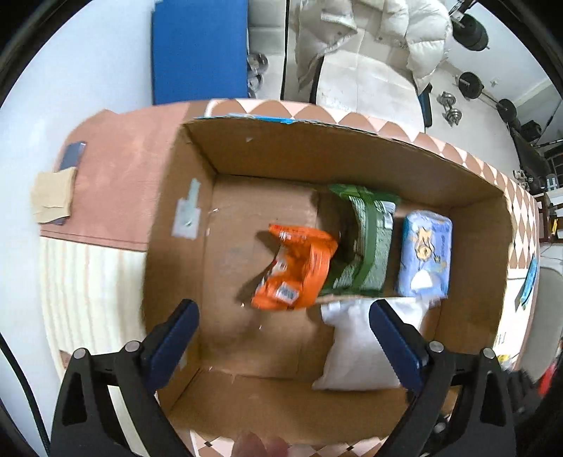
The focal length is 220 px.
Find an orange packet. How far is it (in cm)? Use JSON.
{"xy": [294, 280], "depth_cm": 18.2}
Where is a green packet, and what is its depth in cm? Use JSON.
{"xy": [358, 265], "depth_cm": 19.1}
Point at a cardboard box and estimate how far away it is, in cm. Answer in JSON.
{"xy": [249, 368], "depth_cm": 21.7}
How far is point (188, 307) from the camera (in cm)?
9.4
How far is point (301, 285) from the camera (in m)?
0.178
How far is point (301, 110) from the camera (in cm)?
24.4
